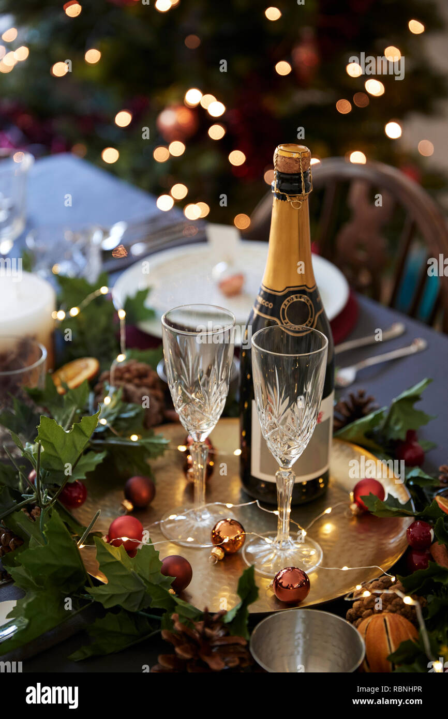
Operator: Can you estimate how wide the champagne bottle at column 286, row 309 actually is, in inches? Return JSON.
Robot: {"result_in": 2.9}
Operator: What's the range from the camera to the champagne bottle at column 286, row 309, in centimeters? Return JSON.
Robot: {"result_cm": 98.4}
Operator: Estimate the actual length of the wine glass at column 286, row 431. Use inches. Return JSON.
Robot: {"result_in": 7.7}
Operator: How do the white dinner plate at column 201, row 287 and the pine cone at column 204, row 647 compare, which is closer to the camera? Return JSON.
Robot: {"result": "pine cone"}
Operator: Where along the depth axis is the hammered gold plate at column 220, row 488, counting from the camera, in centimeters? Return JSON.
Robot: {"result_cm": 101.1}
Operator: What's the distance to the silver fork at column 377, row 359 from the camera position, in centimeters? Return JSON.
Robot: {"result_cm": 121.5}
